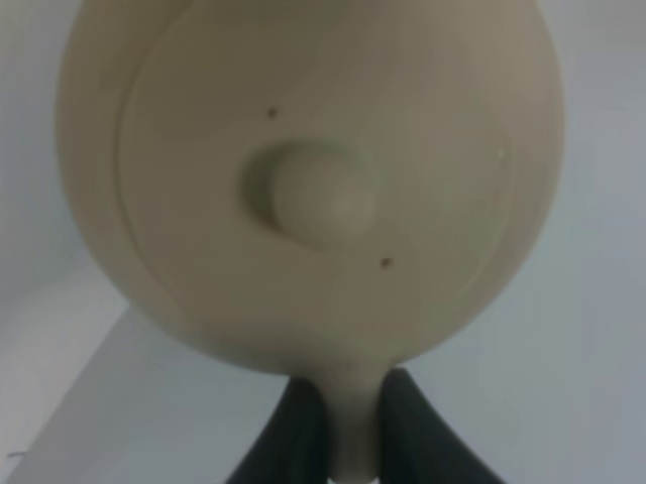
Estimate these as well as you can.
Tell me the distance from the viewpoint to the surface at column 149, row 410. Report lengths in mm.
278mm.
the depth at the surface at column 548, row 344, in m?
0.275m.
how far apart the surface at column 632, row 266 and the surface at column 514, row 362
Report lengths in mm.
65mm.
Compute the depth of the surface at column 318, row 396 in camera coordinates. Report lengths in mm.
104mm.
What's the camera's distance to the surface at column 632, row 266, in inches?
10.1in.
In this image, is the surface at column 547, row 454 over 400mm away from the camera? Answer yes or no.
No.
